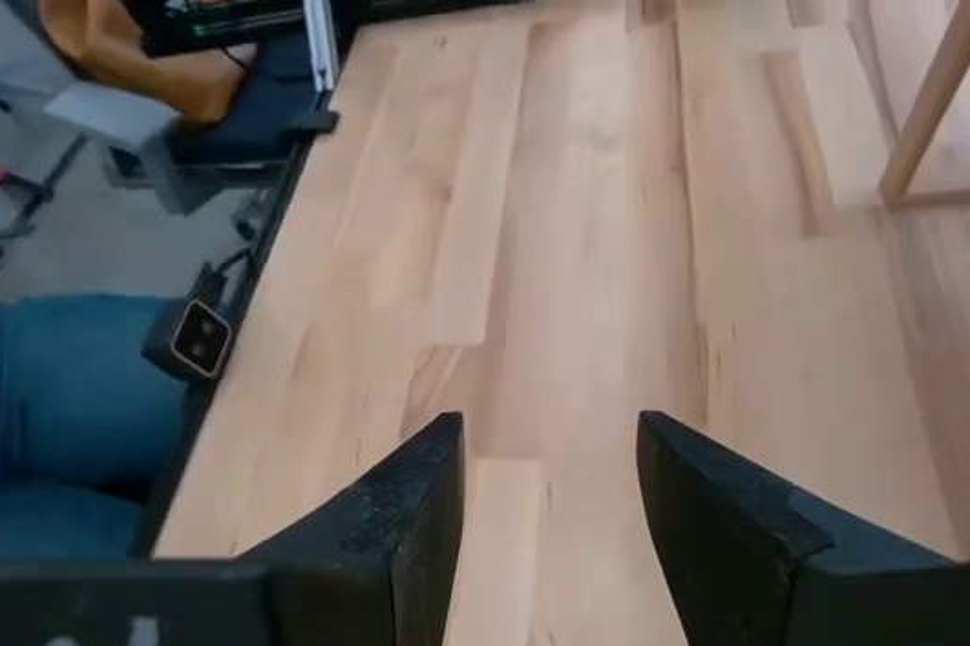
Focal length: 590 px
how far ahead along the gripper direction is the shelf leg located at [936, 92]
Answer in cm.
25.5
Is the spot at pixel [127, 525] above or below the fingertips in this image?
below
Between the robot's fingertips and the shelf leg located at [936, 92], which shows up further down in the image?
the robot's fingertips
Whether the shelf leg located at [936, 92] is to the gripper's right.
yes
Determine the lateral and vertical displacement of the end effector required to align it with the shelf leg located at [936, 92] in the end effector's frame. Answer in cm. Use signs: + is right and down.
(23.0, -6.7)
